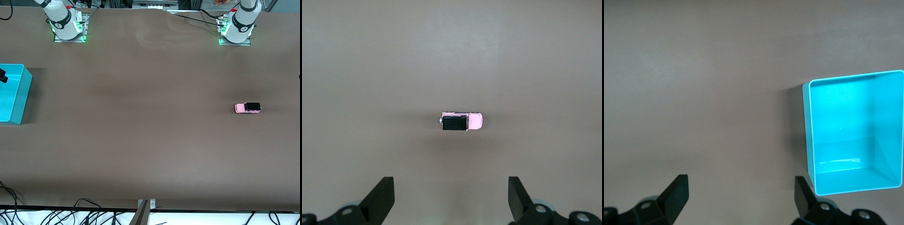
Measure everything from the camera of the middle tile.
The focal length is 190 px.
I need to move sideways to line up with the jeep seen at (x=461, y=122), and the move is 0.3 centimetres to the right.
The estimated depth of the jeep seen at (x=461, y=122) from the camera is 57.7 centimetres.
